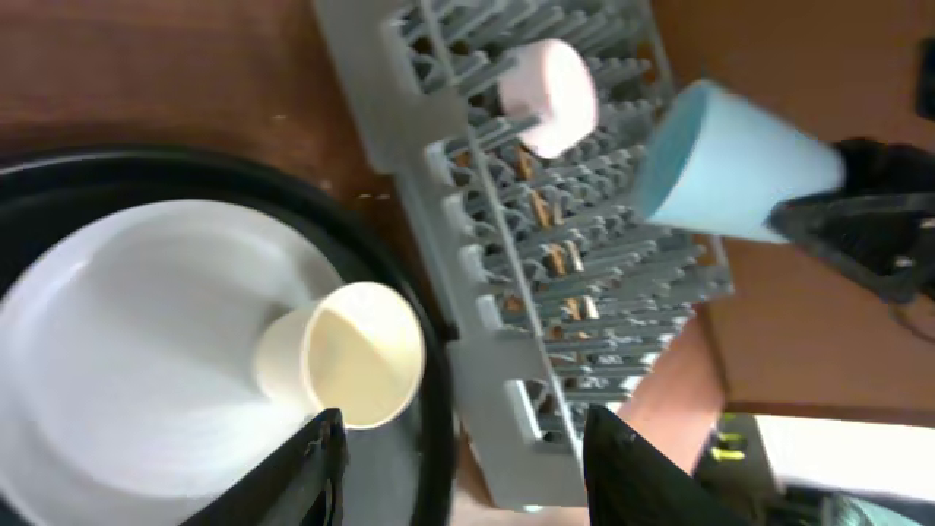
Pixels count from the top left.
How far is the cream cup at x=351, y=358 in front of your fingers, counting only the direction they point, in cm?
17.7 centimeters

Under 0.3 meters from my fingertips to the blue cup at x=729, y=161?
yes

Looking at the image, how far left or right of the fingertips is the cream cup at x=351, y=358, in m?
left: 0.075 meters

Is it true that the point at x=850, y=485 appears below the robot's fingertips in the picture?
yes

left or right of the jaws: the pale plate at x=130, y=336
left

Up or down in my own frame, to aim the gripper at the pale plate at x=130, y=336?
down

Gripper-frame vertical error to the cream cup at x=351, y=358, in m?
down: 0.117 meters

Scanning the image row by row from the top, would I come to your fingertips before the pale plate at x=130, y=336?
no

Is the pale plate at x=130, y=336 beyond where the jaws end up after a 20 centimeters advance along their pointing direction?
no

